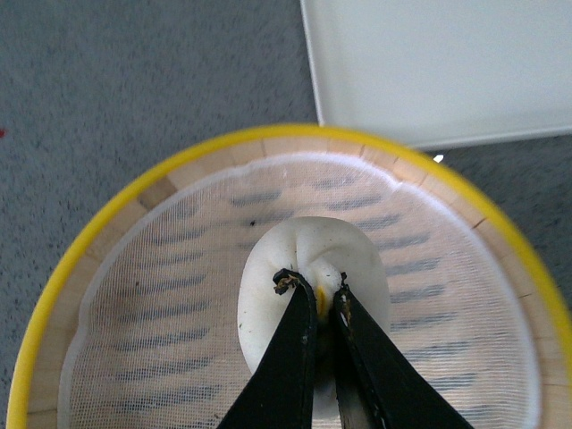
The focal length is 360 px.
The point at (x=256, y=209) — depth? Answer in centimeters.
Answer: Around 19.7 cm.
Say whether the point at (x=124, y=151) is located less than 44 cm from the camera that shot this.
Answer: yes
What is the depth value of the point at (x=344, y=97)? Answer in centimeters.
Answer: Looks like 25.1 cm.
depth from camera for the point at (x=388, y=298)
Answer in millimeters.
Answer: Roughly 104 mm.
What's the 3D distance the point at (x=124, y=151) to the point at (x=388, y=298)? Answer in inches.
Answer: Looks like 8.7 in.
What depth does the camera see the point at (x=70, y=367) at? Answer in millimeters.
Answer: The point at (x=70, y=367) sits about 155 mm away.
